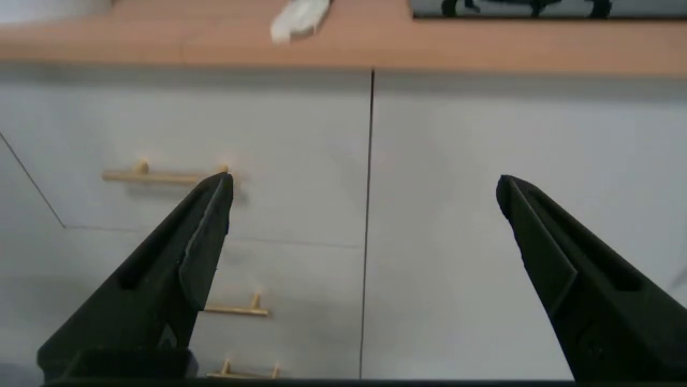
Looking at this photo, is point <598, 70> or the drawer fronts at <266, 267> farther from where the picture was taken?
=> The drawer fronts at <266, 267> lies farther out.
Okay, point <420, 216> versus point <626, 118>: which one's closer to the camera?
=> Point <626, 118>, it seems.
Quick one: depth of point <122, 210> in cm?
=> 42.7 cm or so.
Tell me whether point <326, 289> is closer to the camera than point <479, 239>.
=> Nope
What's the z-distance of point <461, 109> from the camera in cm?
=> Somewhere near 29.9 cm.
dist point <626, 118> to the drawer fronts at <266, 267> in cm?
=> I'd say 42.7 cm.
